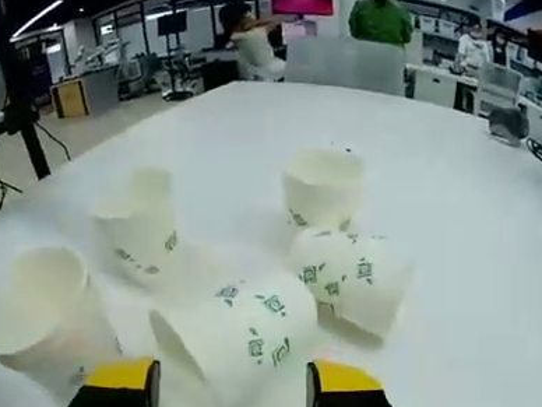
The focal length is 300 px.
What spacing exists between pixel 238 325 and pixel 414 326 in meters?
0.147

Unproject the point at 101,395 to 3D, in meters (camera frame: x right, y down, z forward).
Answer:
(-0.050, 0.059, 0.064)

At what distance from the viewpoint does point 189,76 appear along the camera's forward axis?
13.724 ft

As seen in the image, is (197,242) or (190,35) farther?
(190,35)

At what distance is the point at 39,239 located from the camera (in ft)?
0.930

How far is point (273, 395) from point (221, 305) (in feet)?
0.242

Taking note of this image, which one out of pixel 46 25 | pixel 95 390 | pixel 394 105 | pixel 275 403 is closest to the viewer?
pixel 95 390

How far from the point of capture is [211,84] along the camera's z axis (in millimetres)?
3770

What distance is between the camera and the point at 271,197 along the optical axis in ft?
1.167

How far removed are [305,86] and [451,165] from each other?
675 millimetres

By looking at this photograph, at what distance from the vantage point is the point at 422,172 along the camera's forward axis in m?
0.420

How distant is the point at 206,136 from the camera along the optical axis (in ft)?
1.809

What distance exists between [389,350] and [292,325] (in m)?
0.088

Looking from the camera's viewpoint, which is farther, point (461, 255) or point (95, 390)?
point (461, 255)

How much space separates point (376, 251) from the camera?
0.179 meters

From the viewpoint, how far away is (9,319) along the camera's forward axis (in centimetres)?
9.4

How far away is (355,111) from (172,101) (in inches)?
145.53

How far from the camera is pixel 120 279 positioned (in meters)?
0.238

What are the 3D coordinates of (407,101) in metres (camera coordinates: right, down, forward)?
(0.466, -0.342, 0.868)

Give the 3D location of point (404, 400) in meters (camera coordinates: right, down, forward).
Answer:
(0.094, 0.126, 0.147)

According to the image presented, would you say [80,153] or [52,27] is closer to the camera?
[80,153]

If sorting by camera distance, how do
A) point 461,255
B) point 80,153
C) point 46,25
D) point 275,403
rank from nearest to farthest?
point 275,403 < point 461,255 < point 80,153 < point 46,25

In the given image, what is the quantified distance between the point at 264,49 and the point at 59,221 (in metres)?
1.973
